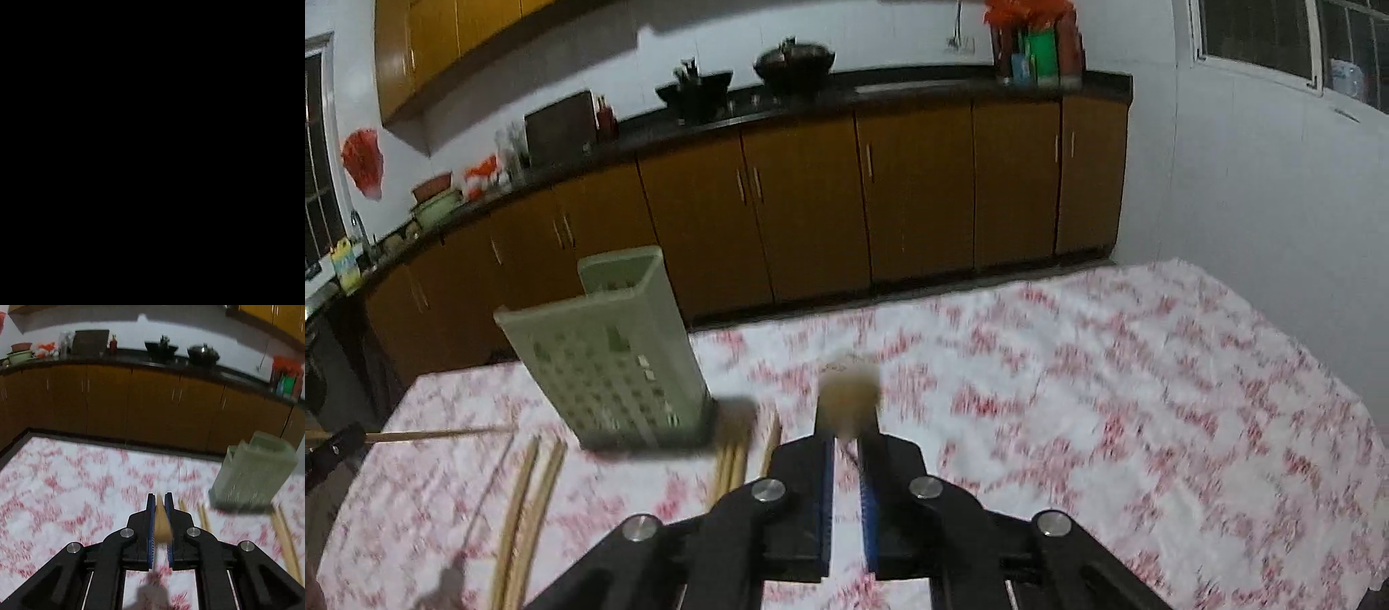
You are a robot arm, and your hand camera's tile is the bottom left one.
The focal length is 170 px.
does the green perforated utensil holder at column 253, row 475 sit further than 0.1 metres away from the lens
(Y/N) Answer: Y
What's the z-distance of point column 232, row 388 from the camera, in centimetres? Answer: 122.4 centimetres
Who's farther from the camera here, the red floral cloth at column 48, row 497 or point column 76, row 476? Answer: Point column 76, row 476
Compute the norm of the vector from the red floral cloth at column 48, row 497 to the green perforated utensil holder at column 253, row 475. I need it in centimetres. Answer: 34.6 centimetres
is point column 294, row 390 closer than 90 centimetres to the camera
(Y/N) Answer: N
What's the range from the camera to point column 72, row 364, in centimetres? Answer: 116.4 centimetres
